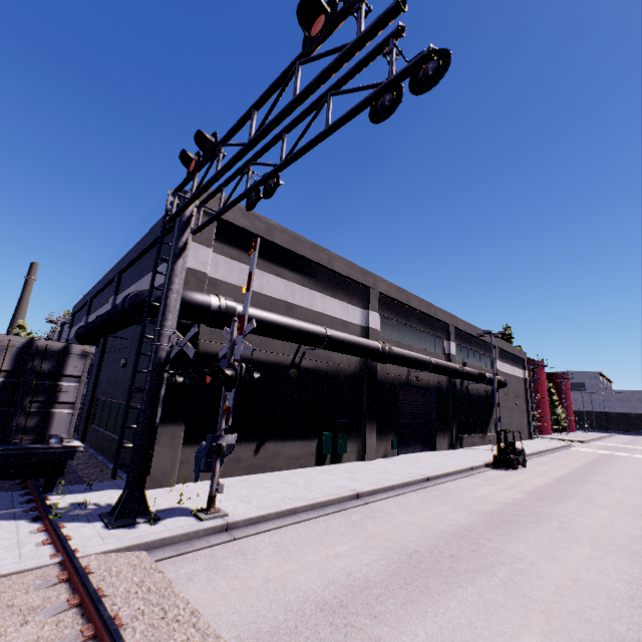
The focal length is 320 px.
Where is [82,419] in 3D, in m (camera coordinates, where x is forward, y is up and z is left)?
(18.36, -5.65, 13.63)

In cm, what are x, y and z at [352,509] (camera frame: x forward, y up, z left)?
(1024, -600, -101)

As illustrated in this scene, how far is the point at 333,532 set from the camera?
27.3 ft

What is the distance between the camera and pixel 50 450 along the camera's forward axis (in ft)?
26.5

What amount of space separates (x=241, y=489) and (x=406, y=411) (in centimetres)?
1383

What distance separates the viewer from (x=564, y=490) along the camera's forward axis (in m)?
14.8

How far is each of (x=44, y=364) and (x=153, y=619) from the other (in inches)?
281

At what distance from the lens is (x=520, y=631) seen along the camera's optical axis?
196 inches

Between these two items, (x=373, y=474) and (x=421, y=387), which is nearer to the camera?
(x=373, y=474)

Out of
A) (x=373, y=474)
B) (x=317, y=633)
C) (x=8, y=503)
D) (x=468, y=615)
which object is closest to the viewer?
(x=317, y=633)

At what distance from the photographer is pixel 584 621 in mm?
5332

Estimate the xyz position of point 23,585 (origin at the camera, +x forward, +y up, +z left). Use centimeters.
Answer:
(500, -411, 463)

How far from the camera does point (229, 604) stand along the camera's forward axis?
519 cm

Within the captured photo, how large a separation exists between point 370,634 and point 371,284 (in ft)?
54.7

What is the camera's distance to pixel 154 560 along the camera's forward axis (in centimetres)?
630

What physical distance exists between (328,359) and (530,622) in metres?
12.2

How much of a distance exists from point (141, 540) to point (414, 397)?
19.1 metres

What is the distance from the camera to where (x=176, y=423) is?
10.8 metres

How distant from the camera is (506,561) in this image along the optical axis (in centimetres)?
732

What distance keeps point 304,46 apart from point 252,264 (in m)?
5.53

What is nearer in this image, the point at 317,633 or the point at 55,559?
the point at 317,633

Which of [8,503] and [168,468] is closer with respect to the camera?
[8,503]

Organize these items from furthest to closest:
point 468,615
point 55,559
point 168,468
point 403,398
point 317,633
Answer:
point 403,398, point 168,468, point 55,559, point 468,615, point 317,633
